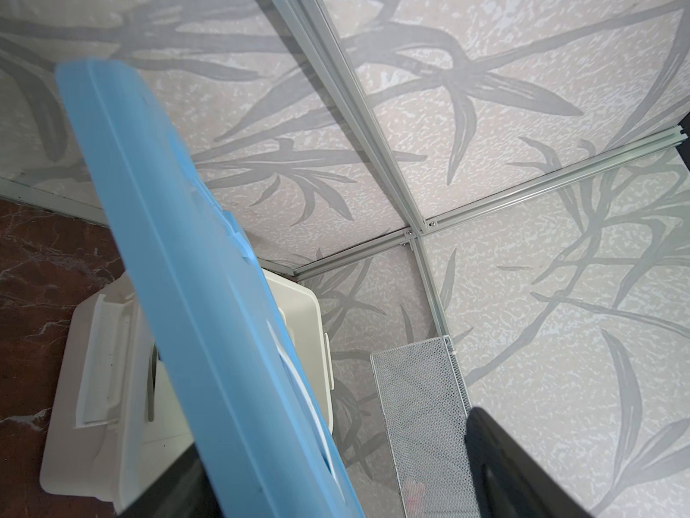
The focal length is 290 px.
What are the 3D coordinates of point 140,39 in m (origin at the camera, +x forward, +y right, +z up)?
(0.260, -0.179, 0.181)

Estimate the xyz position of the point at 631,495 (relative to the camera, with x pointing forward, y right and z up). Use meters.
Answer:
(0.537, 0.549, -0.422)

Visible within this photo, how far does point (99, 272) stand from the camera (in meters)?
0.399

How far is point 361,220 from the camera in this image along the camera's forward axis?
697 millimetres

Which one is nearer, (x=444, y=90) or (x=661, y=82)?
(x=444, y=90)

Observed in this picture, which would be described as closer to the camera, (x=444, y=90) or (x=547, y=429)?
(x=444, y=90)

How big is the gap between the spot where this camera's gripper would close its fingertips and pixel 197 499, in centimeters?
4.5

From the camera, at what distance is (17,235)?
33.6 centimetres

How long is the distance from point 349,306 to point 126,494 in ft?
2.139

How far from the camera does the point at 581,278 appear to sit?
2.066ft

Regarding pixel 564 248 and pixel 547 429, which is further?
pixel 564 248

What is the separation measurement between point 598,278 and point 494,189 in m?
0.284

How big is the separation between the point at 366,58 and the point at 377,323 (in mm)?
611

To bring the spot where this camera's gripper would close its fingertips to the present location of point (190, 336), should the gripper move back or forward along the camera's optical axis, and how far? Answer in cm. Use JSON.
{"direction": "back", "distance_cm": 1.8}

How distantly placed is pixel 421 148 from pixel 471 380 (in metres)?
0.514

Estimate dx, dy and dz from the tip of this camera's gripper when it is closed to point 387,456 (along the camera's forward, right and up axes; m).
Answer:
(0.632, 0.107, -0.411)

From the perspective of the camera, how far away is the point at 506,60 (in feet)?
1.173

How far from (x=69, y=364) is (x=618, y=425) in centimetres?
90.0

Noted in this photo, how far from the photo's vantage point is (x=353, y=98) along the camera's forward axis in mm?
305

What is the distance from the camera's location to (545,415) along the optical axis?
0.613 metres

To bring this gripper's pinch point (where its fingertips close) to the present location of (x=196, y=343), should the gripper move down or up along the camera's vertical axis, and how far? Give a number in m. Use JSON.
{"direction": "up", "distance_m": 0.030}

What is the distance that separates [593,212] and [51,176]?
3.177ft

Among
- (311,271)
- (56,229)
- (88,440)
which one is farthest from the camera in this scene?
(311,271)

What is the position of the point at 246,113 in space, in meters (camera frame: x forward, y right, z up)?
(0.354, -0.119, 0.164)

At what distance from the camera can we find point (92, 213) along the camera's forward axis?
42.5 cm

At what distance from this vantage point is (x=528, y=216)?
692 mm

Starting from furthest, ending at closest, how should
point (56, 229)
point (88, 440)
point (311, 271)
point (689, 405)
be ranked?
point (311, 271) > point (689, 405) > point (56, 229) > point (88, 440)
